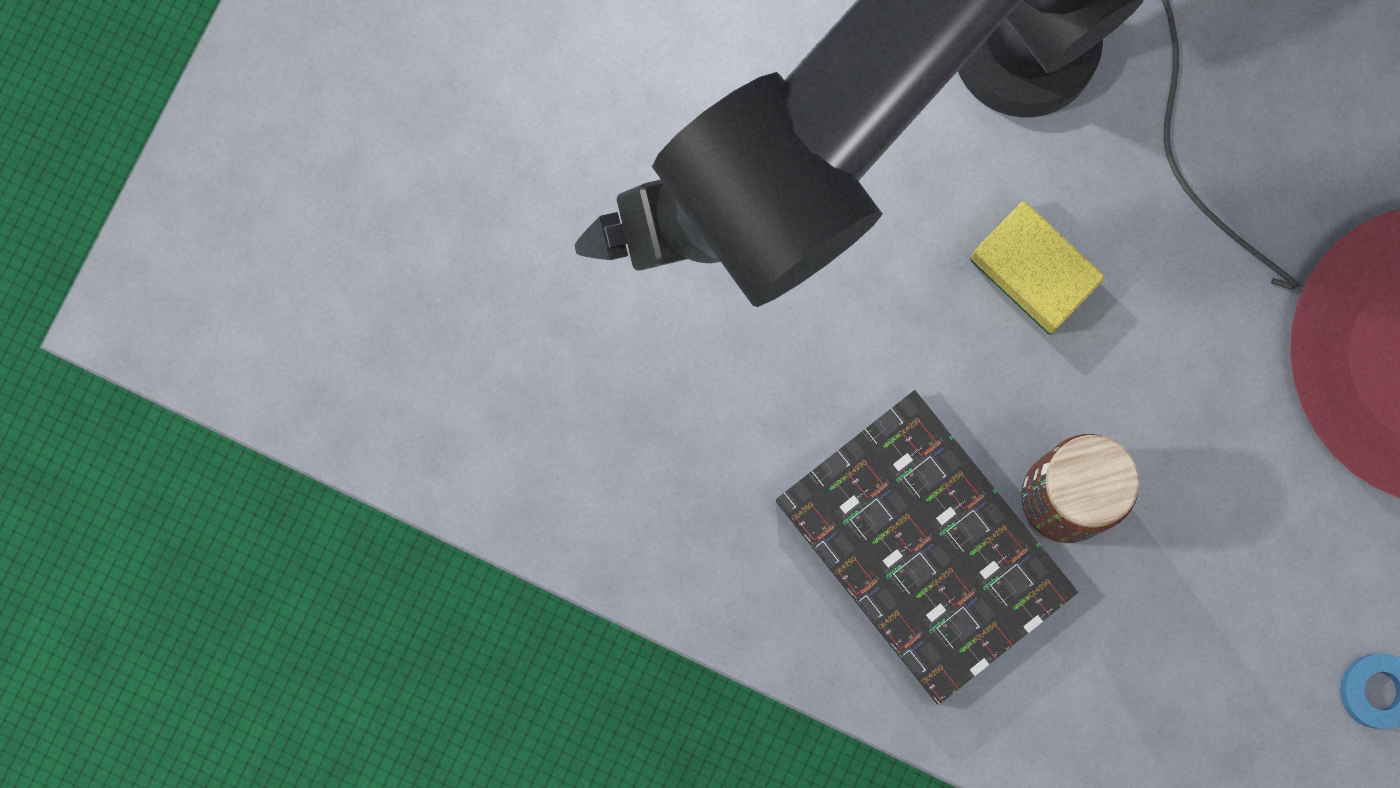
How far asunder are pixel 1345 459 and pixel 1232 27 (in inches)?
15.36

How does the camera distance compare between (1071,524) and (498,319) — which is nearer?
(1071,524)

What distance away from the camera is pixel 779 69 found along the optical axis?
2.116m

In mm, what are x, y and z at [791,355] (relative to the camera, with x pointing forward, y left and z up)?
(2081, -78, 33)

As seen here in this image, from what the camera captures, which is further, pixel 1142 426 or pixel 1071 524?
pixel 1142 426

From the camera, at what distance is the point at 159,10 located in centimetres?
305.5

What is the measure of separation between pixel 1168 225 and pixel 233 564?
134.5 centimetres

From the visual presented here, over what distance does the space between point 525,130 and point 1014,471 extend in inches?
20.19

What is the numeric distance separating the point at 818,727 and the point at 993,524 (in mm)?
954

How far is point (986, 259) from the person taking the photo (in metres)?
2.055

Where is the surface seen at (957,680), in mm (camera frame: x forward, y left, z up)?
(2016, -213, -237)

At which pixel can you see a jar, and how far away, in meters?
[1080,488], 1.926 meters

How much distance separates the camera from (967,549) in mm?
2031

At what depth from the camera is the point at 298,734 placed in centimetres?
293.2

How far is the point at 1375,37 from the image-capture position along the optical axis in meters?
2.122

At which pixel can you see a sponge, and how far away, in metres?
(1036, 267), 2.054 metres

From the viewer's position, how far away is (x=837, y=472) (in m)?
2.039

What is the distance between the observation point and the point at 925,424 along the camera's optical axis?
2.045m
